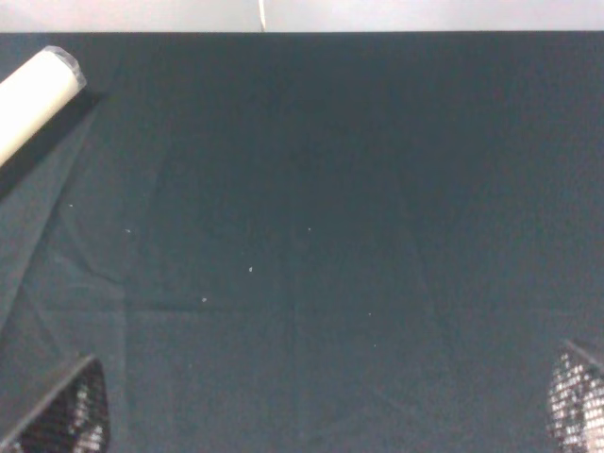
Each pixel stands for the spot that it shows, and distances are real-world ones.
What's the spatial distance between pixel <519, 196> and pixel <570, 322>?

about 12 cm

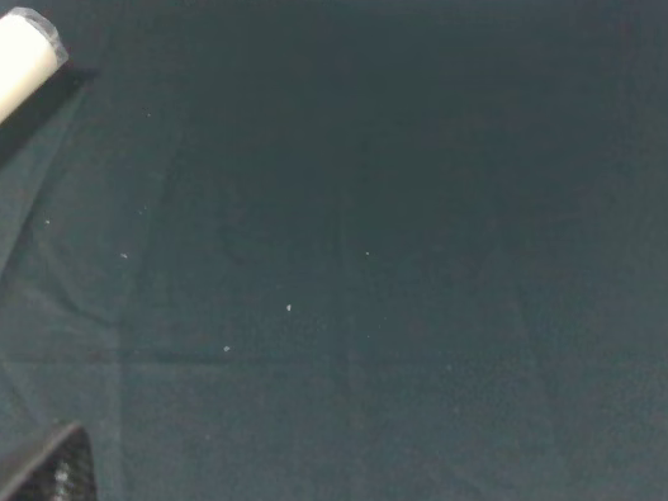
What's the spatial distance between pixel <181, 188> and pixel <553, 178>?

about 24 cm

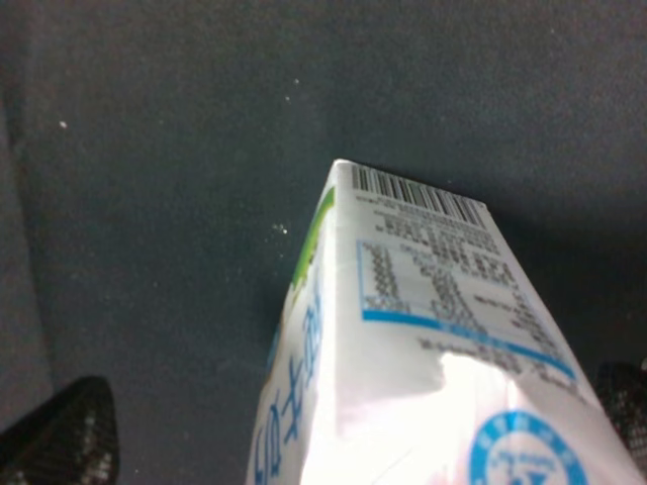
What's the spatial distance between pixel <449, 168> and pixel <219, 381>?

about 10 cm

